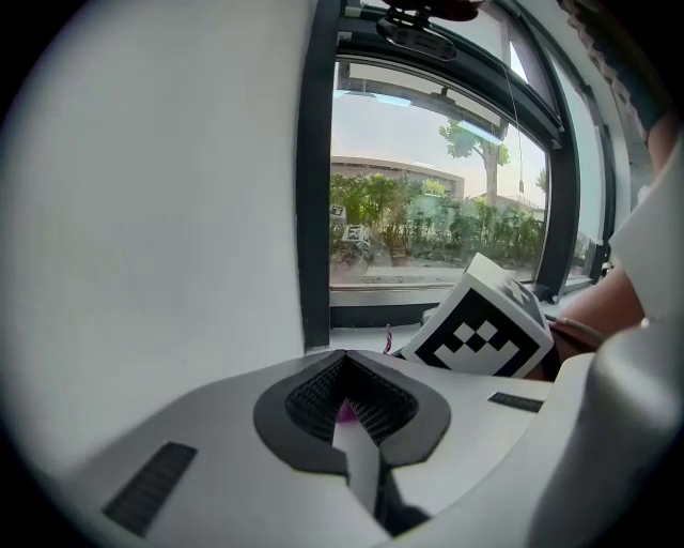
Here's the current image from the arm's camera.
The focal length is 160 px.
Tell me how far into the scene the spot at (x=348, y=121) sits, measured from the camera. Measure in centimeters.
27.6
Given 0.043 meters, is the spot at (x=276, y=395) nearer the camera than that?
no
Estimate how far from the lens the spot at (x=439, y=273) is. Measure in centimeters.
40.7
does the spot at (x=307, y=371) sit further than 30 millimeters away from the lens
yes
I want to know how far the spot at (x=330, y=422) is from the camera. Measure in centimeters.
8.1
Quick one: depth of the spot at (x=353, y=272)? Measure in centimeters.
38.4
